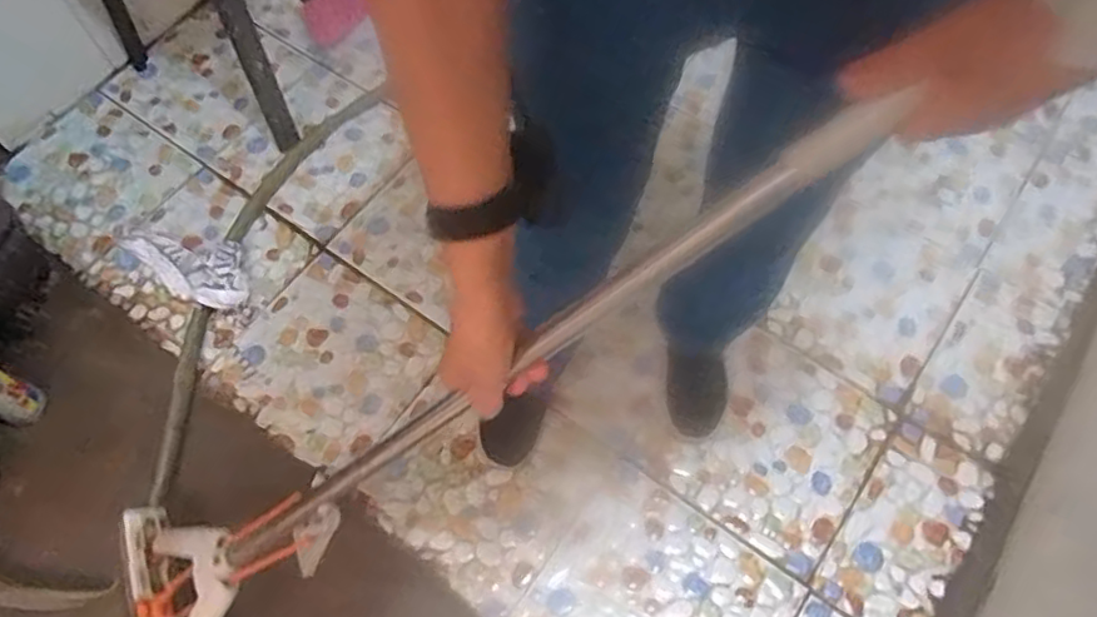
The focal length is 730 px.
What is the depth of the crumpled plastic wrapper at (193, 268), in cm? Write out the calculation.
Edges: (122, 249), (244, 263)
Physical size ≈ 20.3 cm
Size in the image = √((244 − 122)² + (263 − 249)²) = 123 px
Distance = focal length × physical size ÷ size in the image = 730 × 20.3 ÷ 123 = 120.5 cm
